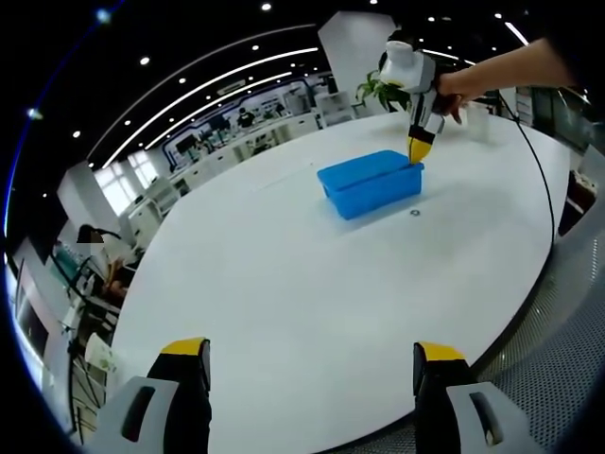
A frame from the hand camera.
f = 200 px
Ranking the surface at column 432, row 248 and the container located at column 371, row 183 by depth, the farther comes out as the container located at column 371, row 183.
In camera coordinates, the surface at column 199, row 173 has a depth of 222 centimetres.
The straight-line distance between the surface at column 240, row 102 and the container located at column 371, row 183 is 570 centimetres.
